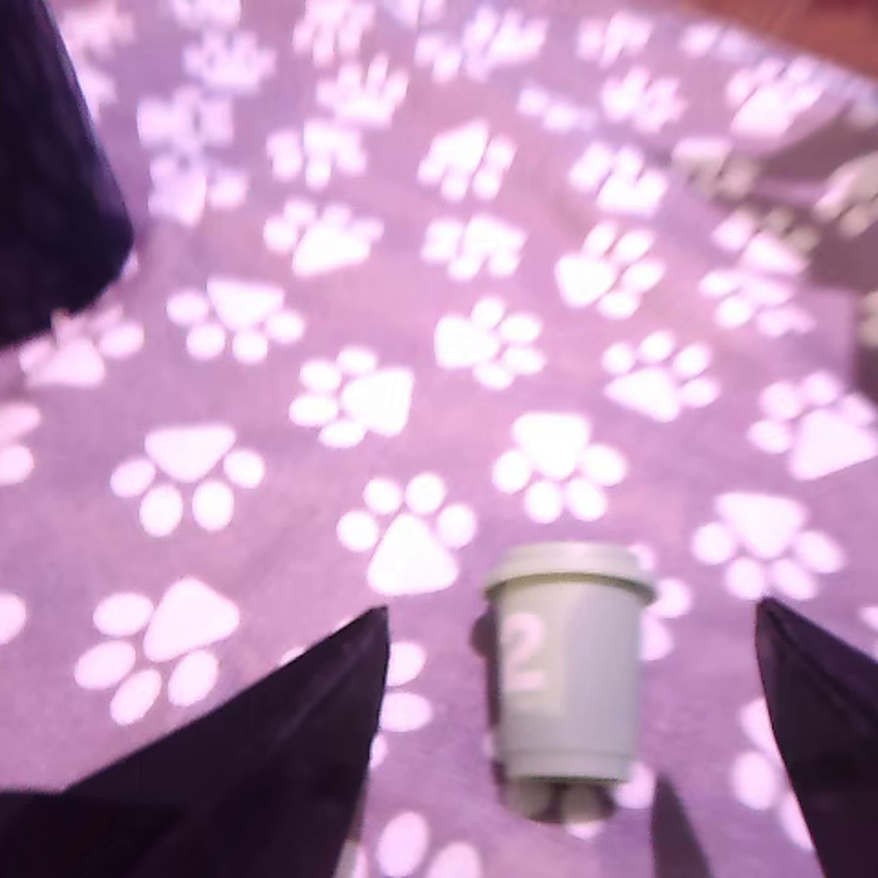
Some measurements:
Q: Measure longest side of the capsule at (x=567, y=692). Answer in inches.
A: about 1.5 in
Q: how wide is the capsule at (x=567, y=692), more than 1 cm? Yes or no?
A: yes
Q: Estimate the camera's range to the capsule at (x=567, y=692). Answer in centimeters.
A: about 13.3 cm
